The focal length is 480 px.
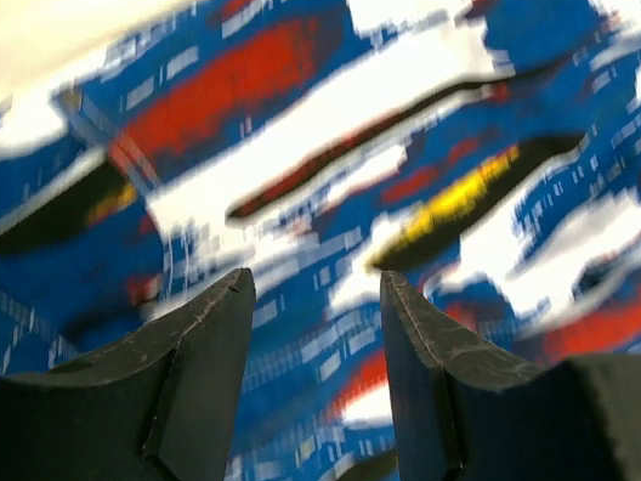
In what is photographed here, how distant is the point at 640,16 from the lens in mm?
250

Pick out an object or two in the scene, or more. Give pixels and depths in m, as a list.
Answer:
- printed cloth (438, 153): 0.235 m

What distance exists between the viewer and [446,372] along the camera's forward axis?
7.1 centimetres

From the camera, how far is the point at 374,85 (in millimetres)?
223

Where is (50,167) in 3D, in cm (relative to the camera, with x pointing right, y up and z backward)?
(-11.3, 3.1, -19.9)

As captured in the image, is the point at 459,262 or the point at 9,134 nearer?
the point at 9,134

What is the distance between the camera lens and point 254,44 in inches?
8.22

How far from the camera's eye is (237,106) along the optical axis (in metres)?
0.211

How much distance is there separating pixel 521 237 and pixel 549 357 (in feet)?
0.230

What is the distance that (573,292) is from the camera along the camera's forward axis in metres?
0.261

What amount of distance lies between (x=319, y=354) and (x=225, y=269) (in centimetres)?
6.3

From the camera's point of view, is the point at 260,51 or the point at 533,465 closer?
the point at 533,465

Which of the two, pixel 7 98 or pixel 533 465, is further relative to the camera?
pixel 7 98

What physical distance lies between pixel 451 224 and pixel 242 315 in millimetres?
141

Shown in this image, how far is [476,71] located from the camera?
233 mm

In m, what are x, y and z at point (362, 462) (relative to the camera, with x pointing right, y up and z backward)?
(0.022, -0.115, -0.248)

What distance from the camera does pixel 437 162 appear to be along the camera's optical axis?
0.236 meters

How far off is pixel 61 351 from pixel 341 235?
0.135 m
